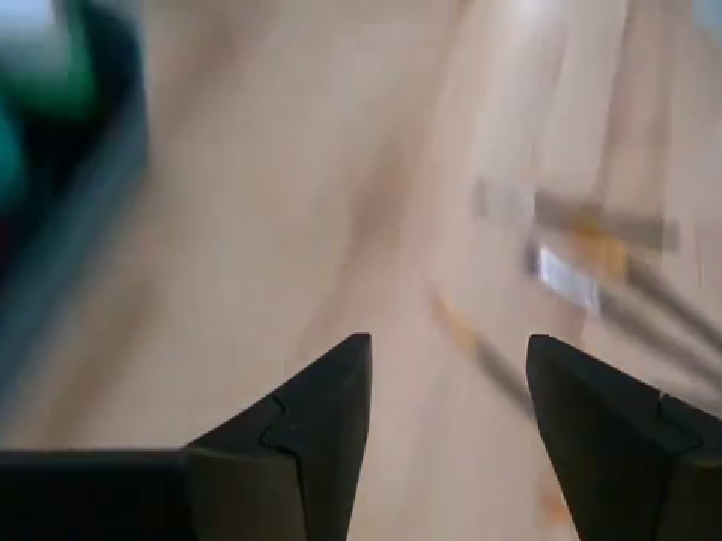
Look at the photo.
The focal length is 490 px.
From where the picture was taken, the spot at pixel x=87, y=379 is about 22 cm away.
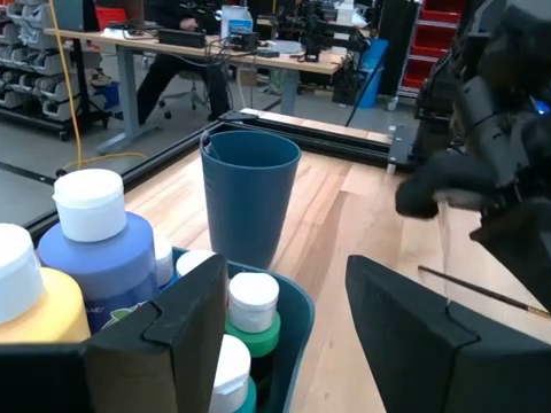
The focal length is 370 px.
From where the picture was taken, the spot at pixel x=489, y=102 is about 31 cm away.
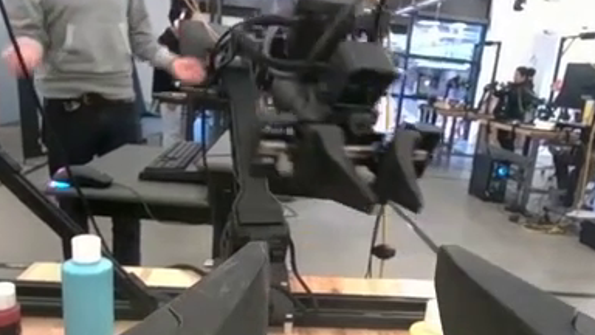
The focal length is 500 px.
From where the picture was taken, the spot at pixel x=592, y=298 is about 302 cm away.
